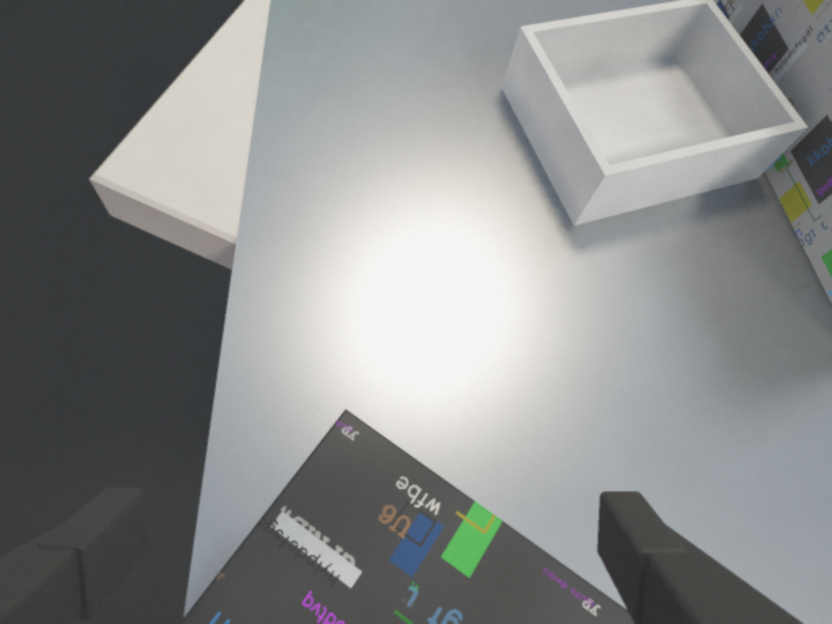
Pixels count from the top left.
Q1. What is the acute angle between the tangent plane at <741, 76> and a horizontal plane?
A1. 90 deg

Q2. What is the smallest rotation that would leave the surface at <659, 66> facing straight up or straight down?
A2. 0 deg

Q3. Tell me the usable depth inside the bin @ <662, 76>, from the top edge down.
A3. 3.0 centimeters

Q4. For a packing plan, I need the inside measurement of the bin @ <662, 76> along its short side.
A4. 7.1 centimeters

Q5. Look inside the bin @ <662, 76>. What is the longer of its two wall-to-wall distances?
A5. 8.8 centimeters

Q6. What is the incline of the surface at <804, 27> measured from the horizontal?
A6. 90 deg

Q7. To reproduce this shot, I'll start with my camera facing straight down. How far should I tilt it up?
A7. 26 deg

